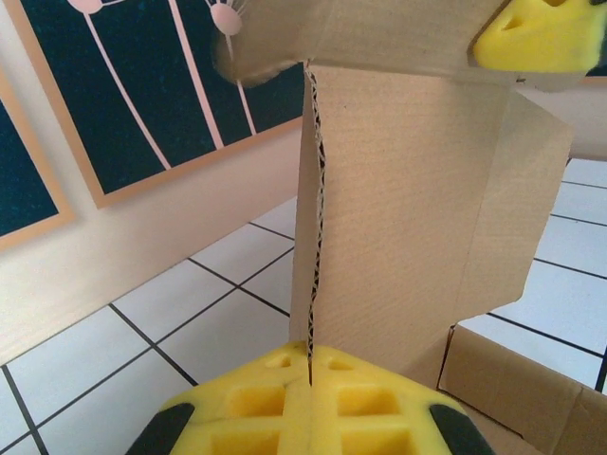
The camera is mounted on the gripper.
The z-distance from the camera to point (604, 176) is 50 cm.
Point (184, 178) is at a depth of 43 cm.
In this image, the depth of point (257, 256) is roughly 44 cm.
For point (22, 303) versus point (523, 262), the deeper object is point (22, 303).
